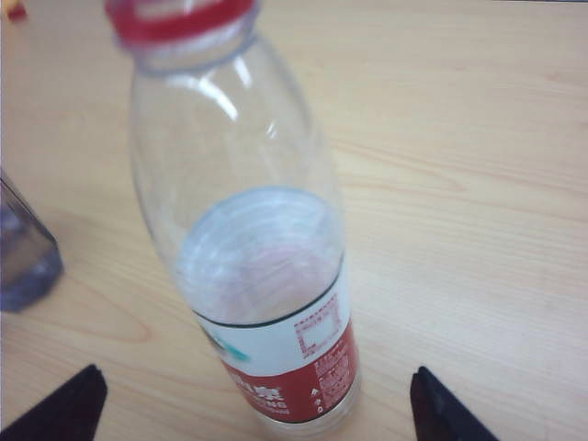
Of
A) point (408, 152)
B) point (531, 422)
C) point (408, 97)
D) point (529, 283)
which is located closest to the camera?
point (531, 422)

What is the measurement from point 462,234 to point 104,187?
0.322 metres

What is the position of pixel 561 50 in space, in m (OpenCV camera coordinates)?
(0.283, -0.182, 0.450)

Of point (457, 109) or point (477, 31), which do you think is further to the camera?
point (477, 31)

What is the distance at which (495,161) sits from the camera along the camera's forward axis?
348 mm

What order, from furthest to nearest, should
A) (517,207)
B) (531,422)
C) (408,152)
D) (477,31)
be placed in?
(477,31)
(408,152)
(517,207)
(531,422)

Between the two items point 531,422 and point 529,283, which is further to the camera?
point 529,283

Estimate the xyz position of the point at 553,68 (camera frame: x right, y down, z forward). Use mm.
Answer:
(260, -154, 429)

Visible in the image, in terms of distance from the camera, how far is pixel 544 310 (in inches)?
10.01

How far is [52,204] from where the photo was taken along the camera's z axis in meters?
0.395

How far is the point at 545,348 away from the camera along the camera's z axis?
0.239 m

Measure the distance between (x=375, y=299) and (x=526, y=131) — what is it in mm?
217

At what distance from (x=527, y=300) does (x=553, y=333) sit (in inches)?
0.91

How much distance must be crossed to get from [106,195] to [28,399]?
0.188 metres

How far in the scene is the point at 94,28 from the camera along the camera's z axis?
69.7 centimetres

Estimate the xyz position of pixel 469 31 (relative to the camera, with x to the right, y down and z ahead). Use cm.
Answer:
(20.5, -22.7, 50.8)

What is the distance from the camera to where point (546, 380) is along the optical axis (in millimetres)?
227

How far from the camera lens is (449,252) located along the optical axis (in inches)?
11.55

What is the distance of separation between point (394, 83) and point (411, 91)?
0.082ft

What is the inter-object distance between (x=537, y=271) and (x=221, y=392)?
21.4 cm

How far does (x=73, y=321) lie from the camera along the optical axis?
11.83 inches

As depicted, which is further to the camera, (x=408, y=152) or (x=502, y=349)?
(x=408, y=152)

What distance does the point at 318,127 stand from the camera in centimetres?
41.8
